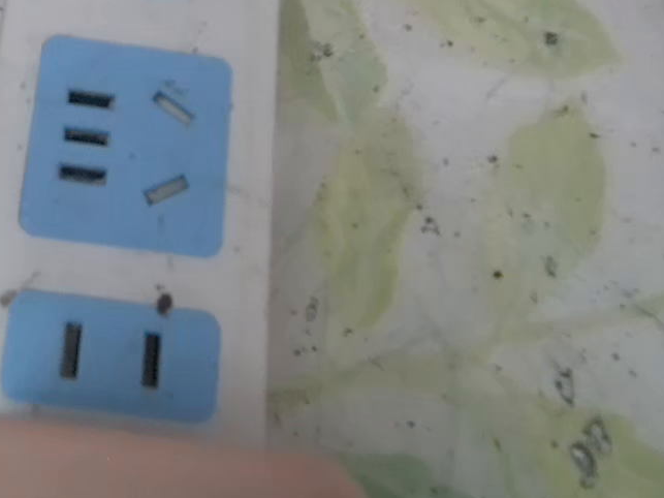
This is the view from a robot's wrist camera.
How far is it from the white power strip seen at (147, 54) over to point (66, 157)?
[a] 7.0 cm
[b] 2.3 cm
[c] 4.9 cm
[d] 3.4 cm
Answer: b
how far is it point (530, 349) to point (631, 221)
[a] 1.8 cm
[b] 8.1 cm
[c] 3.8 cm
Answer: c
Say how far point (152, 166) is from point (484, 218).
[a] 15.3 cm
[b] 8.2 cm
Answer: b
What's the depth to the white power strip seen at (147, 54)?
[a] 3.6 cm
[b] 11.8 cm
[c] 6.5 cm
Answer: b
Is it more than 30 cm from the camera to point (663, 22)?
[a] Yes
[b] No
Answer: b
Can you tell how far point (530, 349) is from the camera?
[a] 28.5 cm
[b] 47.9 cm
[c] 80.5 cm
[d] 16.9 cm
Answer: d
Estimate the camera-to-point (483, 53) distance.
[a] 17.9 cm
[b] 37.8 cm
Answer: a
